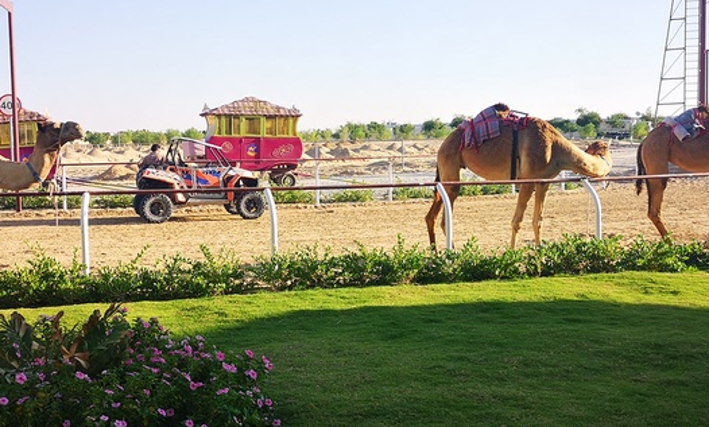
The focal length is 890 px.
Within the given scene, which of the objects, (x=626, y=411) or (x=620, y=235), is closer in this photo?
(x=626, y=411)

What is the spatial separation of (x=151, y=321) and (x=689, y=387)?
3238 millimetres

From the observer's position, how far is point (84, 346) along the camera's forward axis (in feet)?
15.5

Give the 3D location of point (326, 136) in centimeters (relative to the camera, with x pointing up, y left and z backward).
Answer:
(630, 227, -7282)

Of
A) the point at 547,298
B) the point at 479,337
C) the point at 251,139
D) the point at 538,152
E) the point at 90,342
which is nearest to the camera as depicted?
the point at 90,342

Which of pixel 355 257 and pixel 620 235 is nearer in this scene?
pixel 355 257

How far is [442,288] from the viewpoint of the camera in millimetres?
8917

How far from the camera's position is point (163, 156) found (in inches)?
689

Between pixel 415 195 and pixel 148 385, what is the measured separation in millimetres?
17886

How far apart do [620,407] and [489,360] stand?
3.92 feet

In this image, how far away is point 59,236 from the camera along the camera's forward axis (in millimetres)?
14192

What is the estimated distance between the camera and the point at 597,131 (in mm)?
68610

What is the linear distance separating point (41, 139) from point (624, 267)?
7.01 metres

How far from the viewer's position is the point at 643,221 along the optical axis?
50.7 ft

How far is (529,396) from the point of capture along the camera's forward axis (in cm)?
517

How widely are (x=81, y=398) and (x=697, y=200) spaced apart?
17.9m

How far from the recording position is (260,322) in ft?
24.1

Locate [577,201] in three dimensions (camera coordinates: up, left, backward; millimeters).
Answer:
(272, -4974, -19961)

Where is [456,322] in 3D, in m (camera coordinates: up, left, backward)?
(-0.88, -0.82, -7.23)

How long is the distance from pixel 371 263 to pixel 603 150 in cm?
532

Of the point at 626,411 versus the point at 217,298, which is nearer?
the point at 626,411

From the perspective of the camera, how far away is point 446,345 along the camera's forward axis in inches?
254

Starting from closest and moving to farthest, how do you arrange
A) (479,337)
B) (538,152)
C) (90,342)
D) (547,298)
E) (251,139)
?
(90,342) → (479,337) → (547,298) → (538,152) → (251,139)
